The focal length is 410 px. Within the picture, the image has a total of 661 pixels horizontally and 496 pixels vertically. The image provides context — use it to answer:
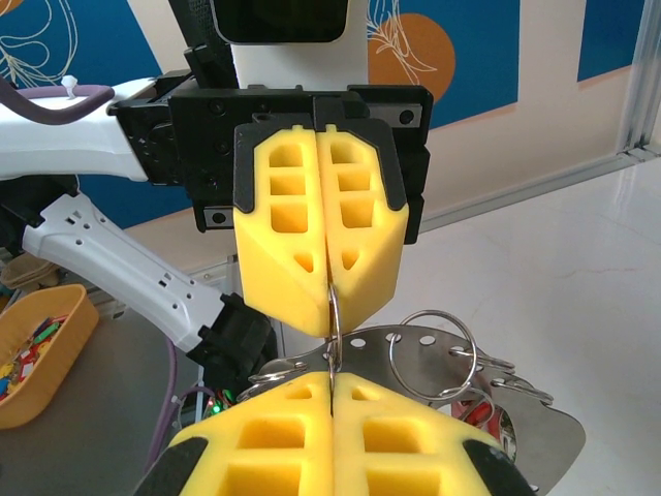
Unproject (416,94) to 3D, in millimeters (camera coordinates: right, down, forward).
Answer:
(35, -61, 161)

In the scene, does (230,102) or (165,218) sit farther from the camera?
(165,218)

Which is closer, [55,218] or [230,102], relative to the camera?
[230,102]

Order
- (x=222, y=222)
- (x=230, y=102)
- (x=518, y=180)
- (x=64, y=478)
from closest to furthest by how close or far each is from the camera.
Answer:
(x=230, y=102) < (x=222, y=222) < (x=64, y=478) < (x=518, y=180)

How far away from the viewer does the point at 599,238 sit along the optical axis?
1.924 feet

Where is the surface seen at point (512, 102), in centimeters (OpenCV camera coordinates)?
(31.9, -25.1, 69.7)

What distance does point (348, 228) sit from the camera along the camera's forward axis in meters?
0.110

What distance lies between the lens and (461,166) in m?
0.754

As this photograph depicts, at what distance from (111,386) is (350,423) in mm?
648

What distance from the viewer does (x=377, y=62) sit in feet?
2.006

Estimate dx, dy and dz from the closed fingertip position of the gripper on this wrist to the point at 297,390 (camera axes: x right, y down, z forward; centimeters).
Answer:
(-0.7, -0.5, -1.2)

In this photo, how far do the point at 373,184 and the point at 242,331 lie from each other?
0.357 m

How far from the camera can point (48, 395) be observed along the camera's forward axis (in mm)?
594

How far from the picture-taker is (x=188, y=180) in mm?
161

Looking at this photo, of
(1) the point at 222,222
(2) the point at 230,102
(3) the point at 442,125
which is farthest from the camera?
(3) the point at 442,125

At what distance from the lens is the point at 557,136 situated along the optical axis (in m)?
0.756

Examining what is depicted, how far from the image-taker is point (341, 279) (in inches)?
3.98

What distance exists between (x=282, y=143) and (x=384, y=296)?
0.184 ft

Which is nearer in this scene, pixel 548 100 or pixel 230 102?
pixel 230 102

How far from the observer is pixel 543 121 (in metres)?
0.732

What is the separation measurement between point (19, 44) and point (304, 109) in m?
0.589

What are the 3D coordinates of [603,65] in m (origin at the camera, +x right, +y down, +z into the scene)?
(0.473, -0.313, 0.690)

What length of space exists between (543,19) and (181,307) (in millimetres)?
671

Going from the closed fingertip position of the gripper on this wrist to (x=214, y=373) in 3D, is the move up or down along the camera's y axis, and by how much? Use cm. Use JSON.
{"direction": "down", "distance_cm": 10.0}

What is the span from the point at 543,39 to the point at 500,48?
0.244 ft

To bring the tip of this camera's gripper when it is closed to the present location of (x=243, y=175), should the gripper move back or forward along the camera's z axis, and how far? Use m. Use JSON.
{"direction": "forward", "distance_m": 0.023}

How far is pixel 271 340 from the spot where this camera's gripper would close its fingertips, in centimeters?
45.5
